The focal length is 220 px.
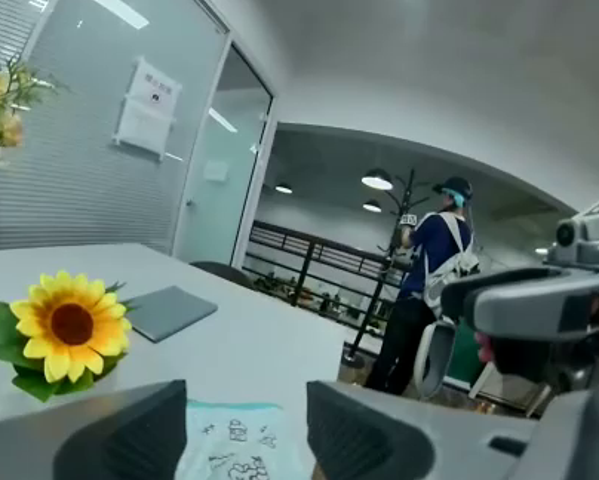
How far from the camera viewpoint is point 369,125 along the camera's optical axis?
2.149m

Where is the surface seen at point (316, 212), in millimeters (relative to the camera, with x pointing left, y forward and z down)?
(-324, 4284, -517)

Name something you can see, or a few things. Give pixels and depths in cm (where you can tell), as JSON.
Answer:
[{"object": "pouch", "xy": [236, 474], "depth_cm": 11.5}, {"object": "person", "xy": [433, 277]}]

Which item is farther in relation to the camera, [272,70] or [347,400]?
[272,70]

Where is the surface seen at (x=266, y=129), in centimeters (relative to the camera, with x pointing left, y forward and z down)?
(31.7, 229.5, -118.5)

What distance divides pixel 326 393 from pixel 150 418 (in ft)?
0.215

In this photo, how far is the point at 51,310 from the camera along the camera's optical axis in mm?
96

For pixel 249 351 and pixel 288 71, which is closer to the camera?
pixel 249 351

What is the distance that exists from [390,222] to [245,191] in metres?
2.769

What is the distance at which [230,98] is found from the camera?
1.832 metres

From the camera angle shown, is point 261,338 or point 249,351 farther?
point 261,338

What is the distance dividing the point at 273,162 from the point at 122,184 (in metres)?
3.524

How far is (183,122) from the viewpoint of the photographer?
1.216 m

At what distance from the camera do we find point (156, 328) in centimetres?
33.0

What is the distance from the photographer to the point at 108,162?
2.708ft

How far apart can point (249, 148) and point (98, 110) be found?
163.2 cm

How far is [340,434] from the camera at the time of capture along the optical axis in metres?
0.063

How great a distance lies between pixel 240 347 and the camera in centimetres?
39.4
